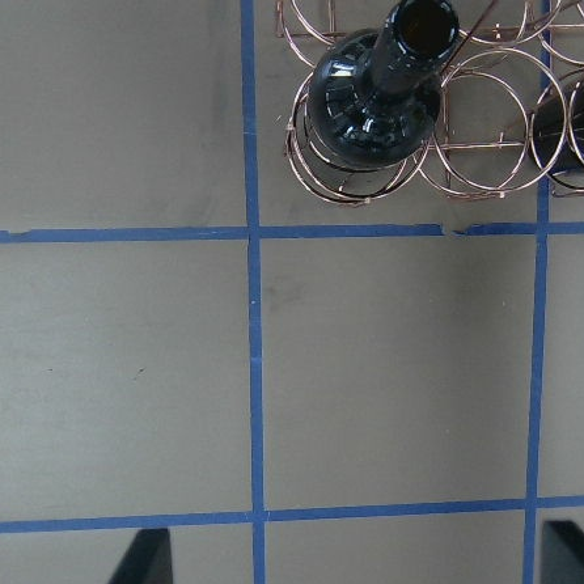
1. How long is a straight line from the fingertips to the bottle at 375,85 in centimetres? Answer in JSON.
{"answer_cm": 20.2}
